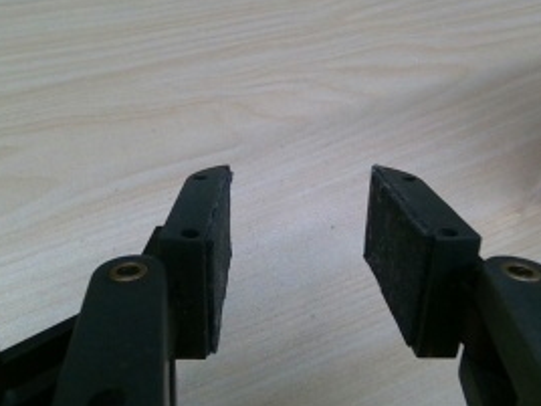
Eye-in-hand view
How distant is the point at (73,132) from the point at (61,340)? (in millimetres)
129 millimetres
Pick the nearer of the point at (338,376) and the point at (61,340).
The point at (61,340)
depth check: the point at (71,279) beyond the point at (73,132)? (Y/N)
N
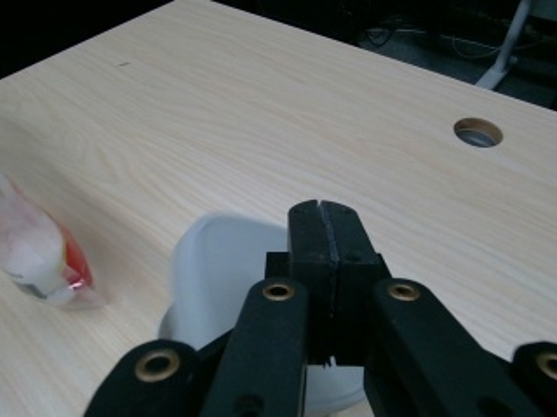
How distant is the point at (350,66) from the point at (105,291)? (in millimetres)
386 millimetres
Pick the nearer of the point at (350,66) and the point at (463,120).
The point at (463,120)
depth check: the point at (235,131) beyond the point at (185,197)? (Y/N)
Y
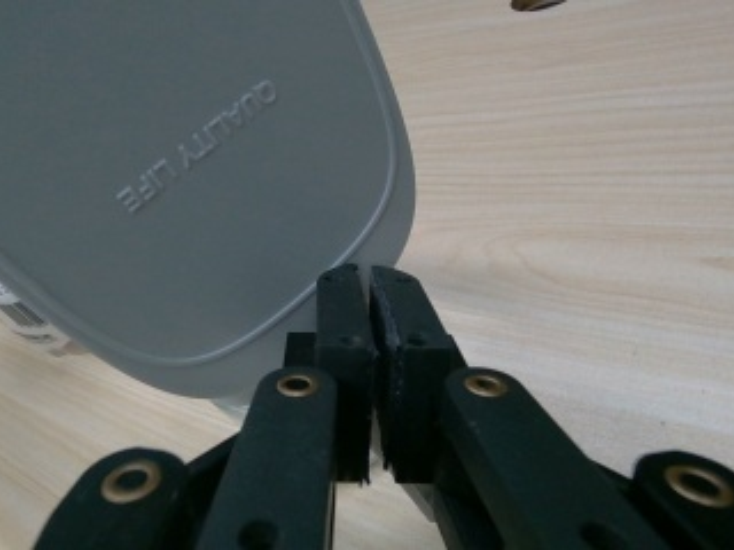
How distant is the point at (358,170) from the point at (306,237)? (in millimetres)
19 millimetres
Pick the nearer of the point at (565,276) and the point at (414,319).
The point at (414,319)
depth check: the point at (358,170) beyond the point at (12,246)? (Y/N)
Y
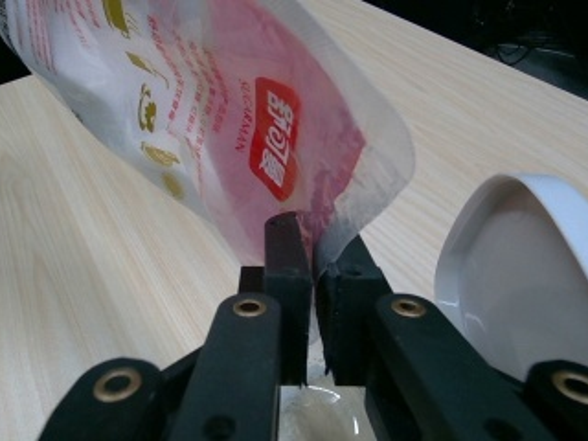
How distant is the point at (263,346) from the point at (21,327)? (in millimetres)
291 millimetres
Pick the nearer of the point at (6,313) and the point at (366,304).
The point at (366,304)
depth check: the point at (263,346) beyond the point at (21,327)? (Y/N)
N
